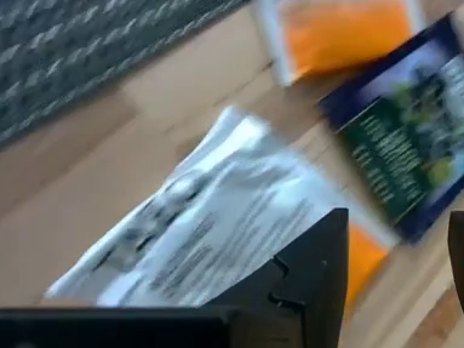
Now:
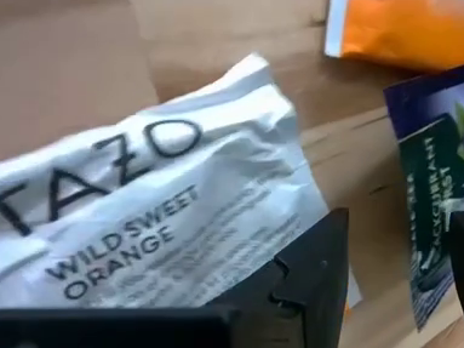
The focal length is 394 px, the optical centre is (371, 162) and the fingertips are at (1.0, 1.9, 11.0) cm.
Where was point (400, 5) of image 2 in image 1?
[322, 24]
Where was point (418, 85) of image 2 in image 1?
[358, 79]
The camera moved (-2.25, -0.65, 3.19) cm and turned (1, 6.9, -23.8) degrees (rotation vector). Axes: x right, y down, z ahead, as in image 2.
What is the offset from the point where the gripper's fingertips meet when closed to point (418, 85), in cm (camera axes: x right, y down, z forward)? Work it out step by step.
Same point in image 1: (358, 79)
Lens distortion: small
With the camera's turn undone = (358, 79) rotated by (-1, -6.9, 23.8) degrees = (345, 78)
Parallax in x = 345 − 418 = -73 px
Pixels from centre = 345 − 371 = -26 px
Depth = (focal length × move right − pixels from centre × move ahead) ÷ parallax = (394 × (-2.25) − (-26) × 3.19) ÷ (-73) = (-886.5 − (-82.94)) ÷ (-73) = -803.56 ÷ (-73) = 11.0 cm
Right of the camera = (x − centre x) × depth ÷ focal length = (418 − 371) × 11.0 ÷ 394 = 1.3 cm
Down from the camera = (y − centre y) × depth ÷ focal length = (85 − 162) × 11.0 ÷ 394 = -2.1 cm
From the fingertips = (right, down, depth) − fingertips = (1.3, -2.1, 11.0) − (1.0, 1.9, 11.0) = (0.3, -4.0, 0.0) cm
Is that point where the fingertips would close? no
